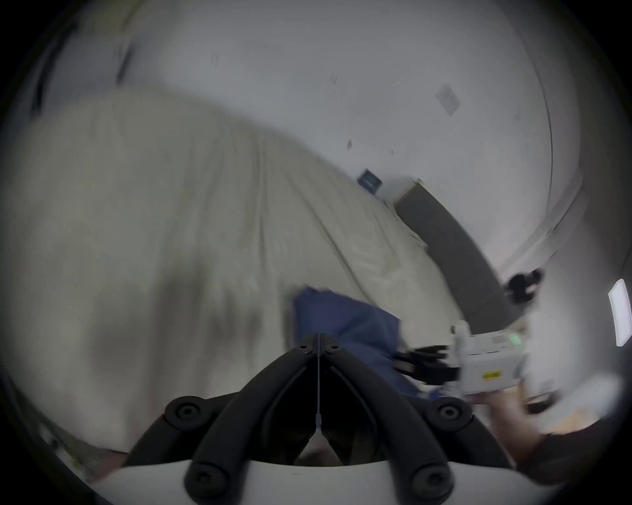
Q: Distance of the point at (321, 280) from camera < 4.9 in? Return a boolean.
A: False
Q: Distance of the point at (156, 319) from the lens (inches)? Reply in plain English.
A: The point at (156, 319) appears at a camera distance of 4.7 in.
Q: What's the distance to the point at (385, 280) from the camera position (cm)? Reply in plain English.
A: The range from the camera to the point at (385, 280) is 47.1 cm.
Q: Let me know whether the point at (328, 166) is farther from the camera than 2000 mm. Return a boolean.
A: False
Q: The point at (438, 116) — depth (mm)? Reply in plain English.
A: The point at (438, 116) has a depth from the camera of 898 mm.
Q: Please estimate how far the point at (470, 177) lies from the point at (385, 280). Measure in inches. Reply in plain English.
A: The estimated distance from the point at (385, 280) to the point at (470, 177) is 67.8 in.
